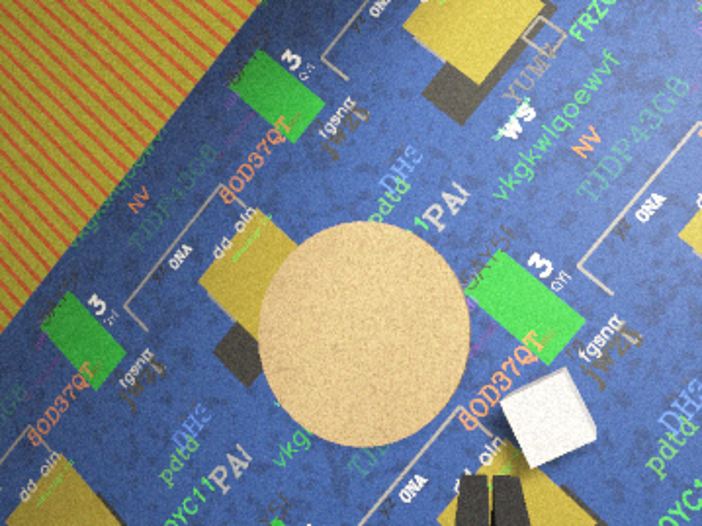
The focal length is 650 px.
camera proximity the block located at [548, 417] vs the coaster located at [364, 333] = block
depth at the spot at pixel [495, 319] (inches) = 11.4
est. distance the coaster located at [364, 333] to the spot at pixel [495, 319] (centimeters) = 6.1
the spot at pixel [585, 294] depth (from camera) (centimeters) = 27.6
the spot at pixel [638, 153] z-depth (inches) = 10.7
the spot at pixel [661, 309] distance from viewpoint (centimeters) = 26.4
